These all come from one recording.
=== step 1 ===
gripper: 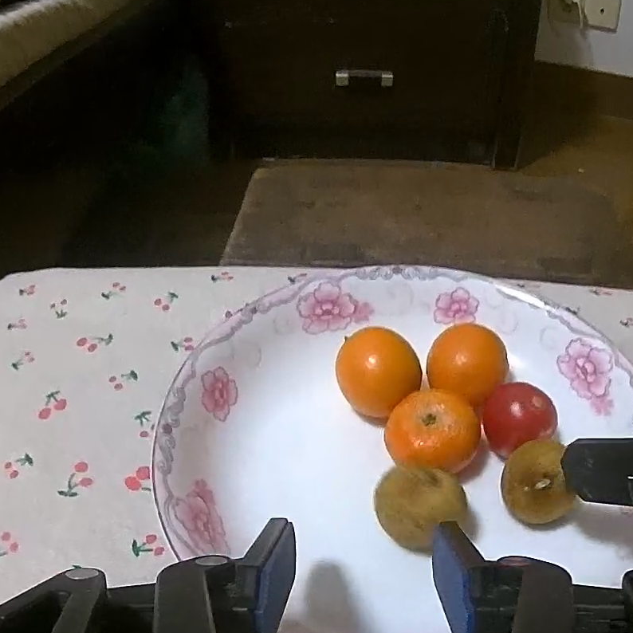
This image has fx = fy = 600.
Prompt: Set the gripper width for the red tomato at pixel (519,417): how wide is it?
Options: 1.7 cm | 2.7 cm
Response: 2.7 cm

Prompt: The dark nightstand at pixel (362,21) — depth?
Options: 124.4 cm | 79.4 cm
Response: 79.4 cm

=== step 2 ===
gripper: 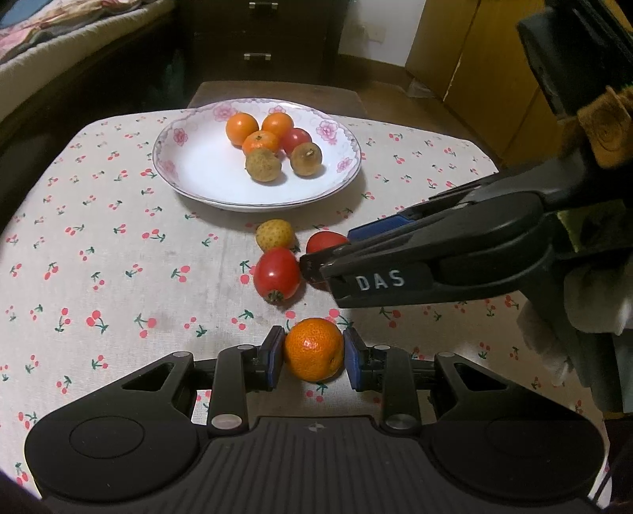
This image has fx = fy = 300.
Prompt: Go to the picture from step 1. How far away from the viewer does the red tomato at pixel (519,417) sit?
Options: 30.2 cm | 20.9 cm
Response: 20.9 cm

